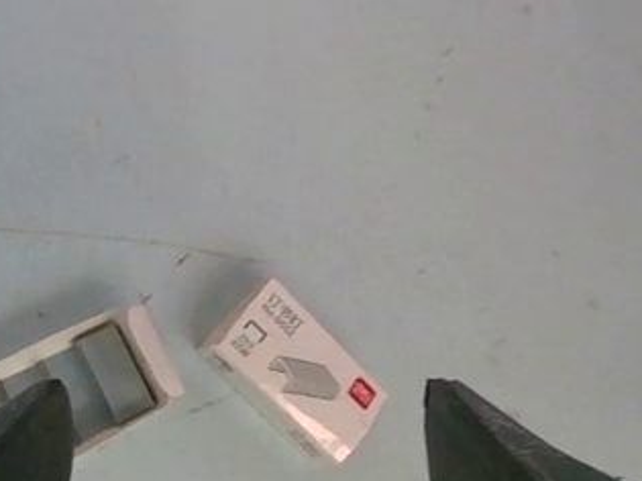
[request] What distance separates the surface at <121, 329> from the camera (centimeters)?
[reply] Roughly 25 cm from the viewpoint.
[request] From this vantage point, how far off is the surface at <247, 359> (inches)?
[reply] The camera is 10 in from the surface at <247, 359>.
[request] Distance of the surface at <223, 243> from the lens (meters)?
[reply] Close to 0.29 m.
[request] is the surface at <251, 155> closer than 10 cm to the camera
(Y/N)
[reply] N
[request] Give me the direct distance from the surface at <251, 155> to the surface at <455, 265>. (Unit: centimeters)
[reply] ~9 cm
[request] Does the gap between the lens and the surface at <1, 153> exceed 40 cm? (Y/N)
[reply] N
